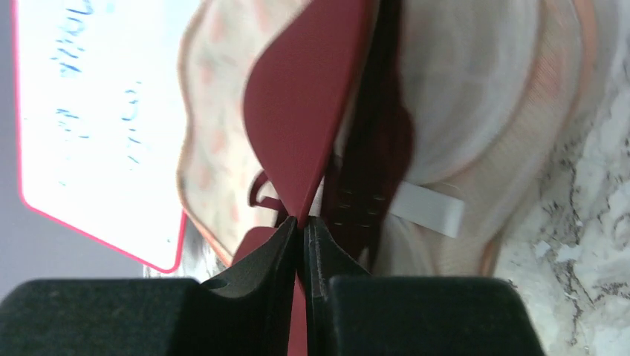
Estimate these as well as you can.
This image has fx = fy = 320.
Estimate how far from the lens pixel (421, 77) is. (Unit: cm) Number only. 19.5
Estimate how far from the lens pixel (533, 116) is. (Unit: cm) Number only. 15.7
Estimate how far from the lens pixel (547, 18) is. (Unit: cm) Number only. 15.1
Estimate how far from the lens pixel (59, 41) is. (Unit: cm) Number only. 40.5
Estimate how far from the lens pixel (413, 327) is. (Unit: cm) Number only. 3.0
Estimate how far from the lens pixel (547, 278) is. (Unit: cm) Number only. 15.6
